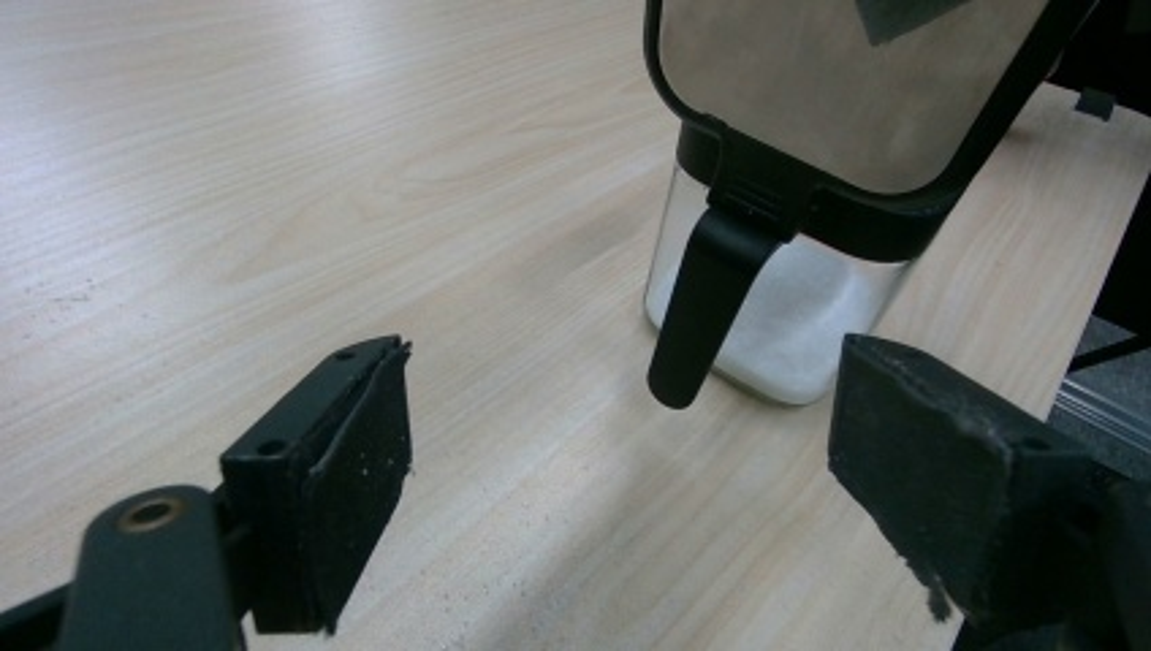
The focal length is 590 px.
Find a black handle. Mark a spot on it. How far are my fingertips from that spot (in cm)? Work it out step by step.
Where the fingertips would meet: pixel (625, 364), depth ≈ 11.4 cm
Black handle: pixel (734, 242), depth ≈ 13.7 cm
Forward = object depth - fingertip depth = 13.7 - 11.4 = 2.3 cm
Right of the fingertips ≈ 2.7 cm
Down from the fingertips ≈ -2.7 cm
Distance = √(forward² + right² + down²) = √(2.3² + 2.7² + (-2.7)²) = 4.5 cm
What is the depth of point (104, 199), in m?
0.235
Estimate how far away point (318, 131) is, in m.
0.285
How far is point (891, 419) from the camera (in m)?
0.082
